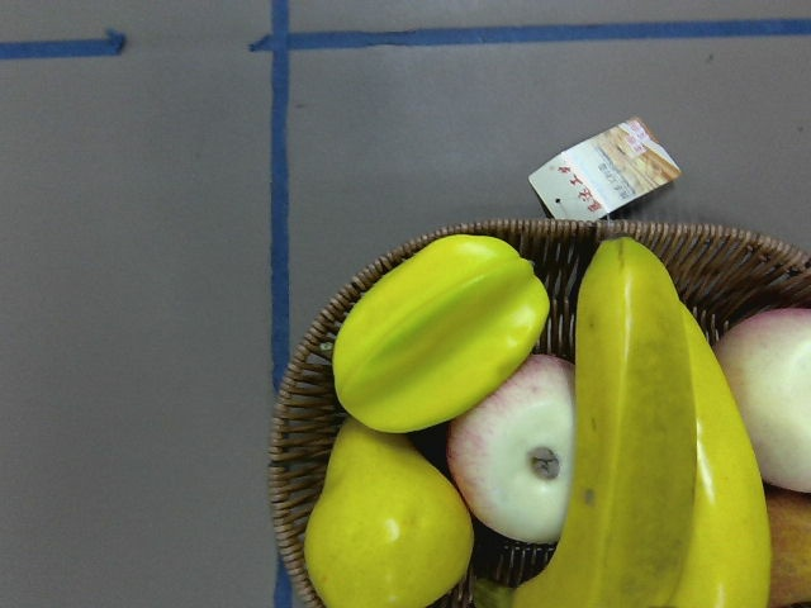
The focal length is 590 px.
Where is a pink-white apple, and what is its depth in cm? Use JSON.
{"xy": [511, 446], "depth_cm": 23.9}
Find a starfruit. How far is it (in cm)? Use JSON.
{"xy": [449, 322], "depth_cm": 24.1}
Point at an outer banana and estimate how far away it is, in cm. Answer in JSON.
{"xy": [621, 554], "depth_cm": 20.7}
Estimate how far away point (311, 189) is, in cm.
32.5
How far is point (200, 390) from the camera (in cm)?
31.8
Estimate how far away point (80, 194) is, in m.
0.325
